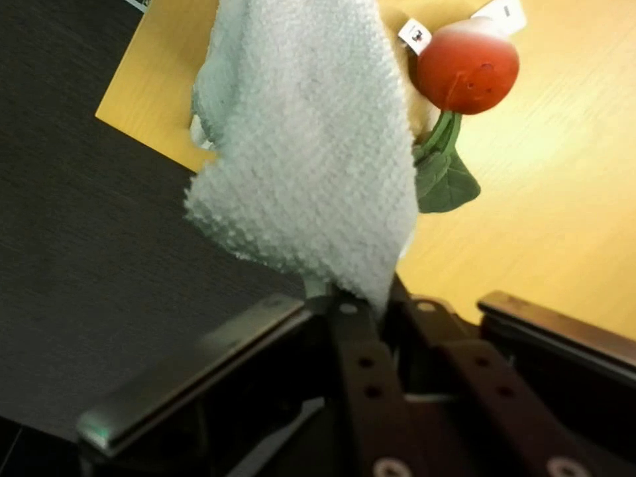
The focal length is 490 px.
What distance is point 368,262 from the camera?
13.4cm

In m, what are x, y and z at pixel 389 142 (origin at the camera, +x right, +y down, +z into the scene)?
(0.020, -0.028, 0.142)

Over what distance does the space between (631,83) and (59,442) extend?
184.0cm

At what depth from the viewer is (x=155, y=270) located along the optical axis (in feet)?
4.467

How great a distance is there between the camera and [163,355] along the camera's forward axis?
1509 mm

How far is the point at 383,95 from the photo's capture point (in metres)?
0.146

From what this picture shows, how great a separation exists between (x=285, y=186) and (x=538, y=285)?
529 mm

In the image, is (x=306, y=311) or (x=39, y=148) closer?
(x=306, y=311)

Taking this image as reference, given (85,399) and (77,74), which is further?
(85,399)

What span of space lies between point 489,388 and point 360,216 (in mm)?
60

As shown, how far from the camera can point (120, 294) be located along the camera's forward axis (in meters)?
1.384

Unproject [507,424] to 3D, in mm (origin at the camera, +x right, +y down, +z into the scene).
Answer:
(30, 29, 80)

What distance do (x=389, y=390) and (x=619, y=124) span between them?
52.5 centimetres

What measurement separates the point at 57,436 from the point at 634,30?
6.140 ft

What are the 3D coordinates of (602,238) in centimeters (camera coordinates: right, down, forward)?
(31.3, 0.0, 56.6)

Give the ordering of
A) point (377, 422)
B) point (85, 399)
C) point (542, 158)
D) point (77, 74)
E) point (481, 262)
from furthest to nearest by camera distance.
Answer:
1. point (85, 399)
2. point (77, 74)
3. point (481, 262)
4. point (542, 158)
5. point (377, 422)

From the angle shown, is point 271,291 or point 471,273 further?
point 271,291

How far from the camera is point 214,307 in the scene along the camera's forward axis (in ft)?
4.736

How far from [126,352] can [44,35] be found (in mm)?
925

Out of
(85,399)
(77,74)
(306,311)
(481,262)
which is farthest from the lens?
(85,399)

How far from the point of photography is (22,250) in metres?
1.284

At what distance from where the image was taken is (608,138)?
51.2 centimetres

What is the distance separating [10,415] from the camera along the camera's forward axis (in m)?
1.553
